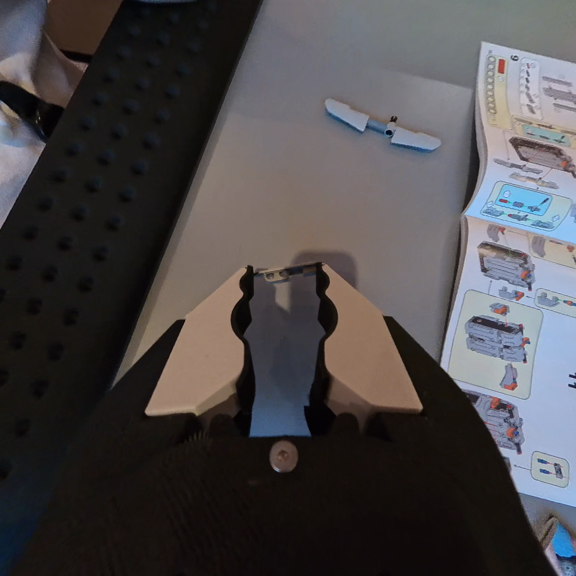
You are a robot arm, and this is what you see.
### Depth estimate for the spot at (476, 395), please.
169 mm.

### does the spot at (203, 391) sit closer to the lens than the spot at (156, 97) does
Yes.

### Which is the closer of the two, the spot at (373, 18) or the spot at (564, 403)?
The spot at (564, 403).

